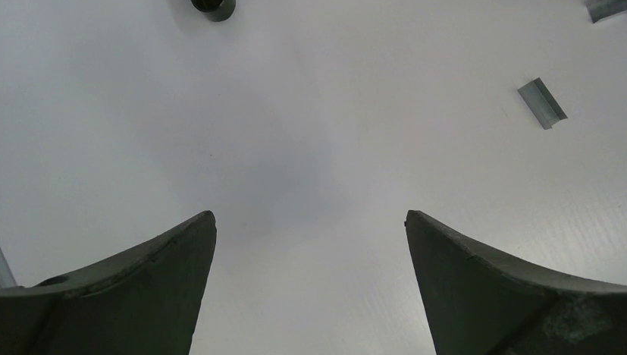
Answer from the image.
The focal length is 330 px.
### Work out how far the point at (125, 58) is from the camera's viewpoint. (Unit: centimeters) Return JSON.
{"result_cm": 25.9}

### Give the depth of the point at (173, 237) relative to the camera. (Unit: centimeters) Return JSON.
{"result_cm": 10.7}

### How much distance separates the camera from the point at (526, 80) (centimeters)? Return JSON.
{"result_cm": 22.9}

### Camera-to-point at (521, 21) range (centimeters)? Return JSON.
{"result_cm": 23.1}

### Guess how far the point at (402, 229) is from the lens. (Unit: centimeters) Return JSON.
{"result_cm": 23.4}

